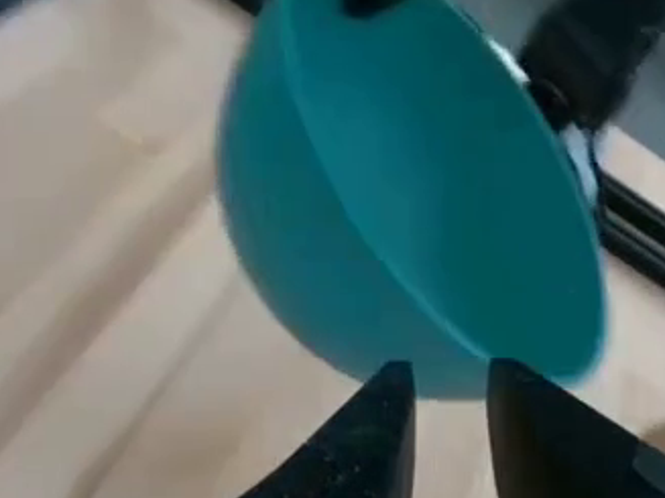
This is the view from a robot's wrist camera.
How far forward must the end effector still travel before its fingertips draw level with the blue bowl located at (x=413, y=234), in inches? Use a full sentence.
The fingertips would draw level with the blue bowl located at (x=413, y=234) after a forward move of 5.5 in.
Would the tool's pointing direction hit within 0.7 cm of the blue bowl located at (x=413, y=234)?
no
